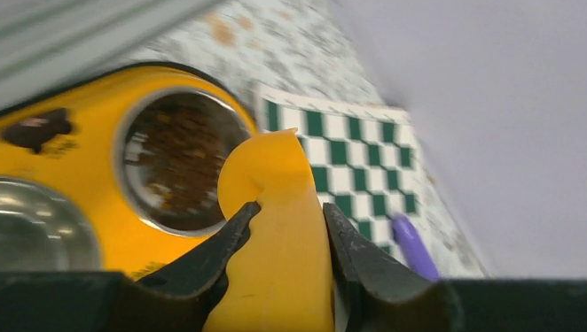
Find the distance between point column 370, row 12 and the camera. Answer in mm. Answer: 542 mm
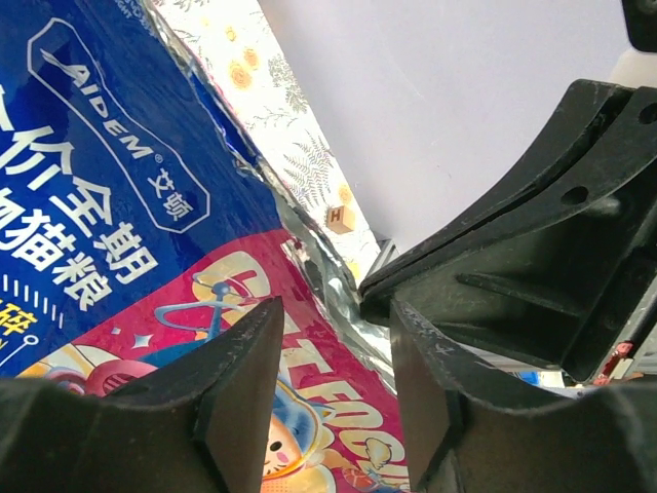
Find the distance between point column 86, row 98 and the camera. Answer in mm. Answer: 139 mm
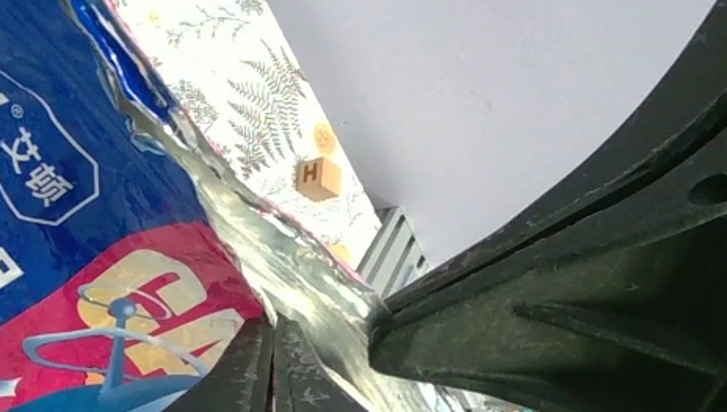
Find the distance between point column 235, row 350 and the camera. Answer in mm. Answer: 116 mm
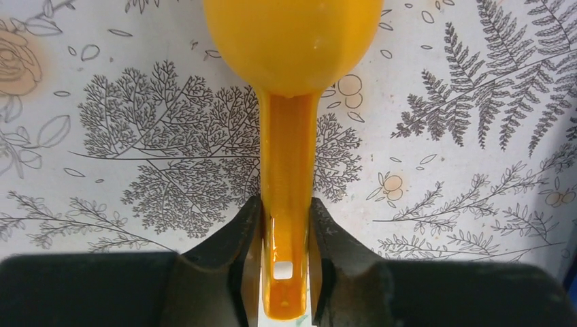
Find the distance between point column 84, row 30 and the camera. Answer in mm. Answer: 113 mm
